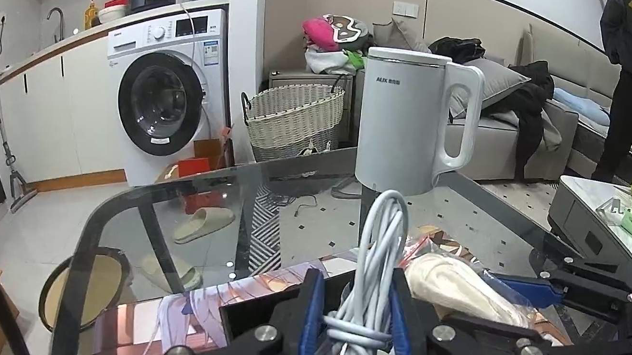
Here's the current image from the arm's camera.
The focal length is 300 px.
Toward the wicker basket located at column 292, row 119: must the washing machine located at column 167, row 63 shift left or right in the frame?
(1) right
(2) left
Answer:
(1) right
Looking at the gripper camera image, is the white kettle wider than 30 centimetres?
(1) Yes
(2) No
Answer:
(2) No
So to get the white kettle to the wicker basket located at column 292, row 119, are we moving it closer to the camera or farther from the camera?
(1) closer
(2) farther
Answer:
(2) farther
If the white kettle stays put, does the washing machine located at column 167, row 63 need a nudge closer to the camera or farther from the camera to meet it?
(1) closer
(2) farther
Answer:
(1) closer
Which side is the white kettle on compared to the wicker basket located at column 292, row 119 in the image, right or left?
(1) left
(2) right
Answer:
(2) right
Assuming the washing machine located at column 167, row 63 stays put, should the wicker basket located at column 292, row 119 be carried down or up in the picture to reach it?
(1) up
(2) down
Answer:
(1) up
